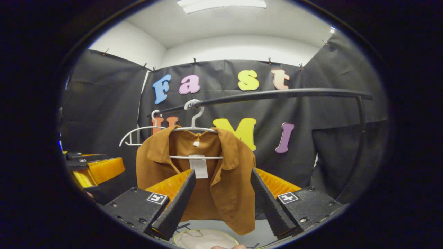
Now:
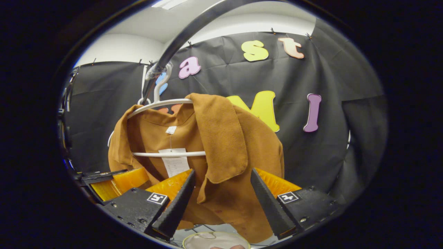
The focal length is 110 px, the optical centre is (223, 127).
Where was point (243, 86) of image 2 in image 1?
[232, 111]
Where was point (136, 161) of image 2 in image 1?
[170, 160]
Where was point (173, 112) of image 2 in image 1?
[168, 122]
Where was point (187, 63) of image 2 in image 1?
[188, 80]
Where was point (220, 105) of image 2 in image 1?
[229, 136]
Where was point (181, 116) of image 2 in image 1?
[204, 136]
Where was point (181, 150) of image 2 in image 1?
[202, 155]
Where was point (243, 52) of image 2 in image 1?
[239, 80]
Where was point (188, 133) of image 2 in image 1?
[208, 147]
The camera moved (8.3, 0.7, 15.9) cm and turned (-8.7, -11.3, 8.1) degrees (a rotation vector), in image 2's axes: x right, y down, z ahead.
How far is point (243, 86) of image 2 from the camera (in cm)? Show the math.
Same point in image 1: (232, 111)
Lens distortion: too large to triangulate
Depth by eye ≈ 69.8 cm
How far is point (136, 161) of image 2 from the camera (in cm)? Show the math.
Same point in image 1: (170, 160)
Lens distortion: too large to triangulate
Depth by eye ≈ 14.6 cm
